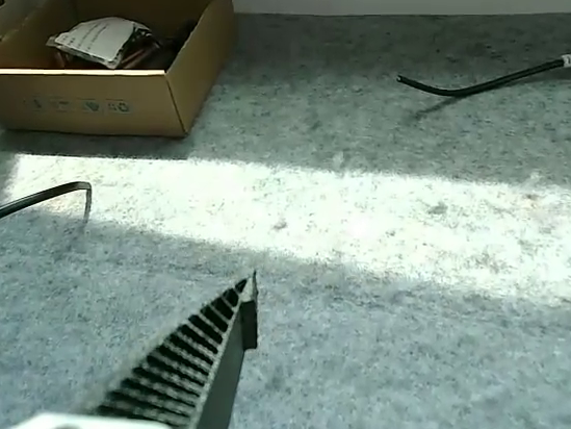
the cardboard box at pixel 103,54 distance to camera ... 36 cm.
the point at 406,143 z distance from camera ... 30 cm.
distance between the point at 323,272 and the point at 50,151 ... 22 cm.
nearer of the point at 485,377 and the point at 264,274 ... The point at 485,377.
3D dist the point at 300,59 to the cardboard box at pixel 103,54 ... 15 cm.
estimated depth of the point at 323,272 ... 24 cm.
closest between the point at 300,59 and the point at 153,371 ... The point at 153,371.
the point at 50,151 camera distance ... 33 cm.
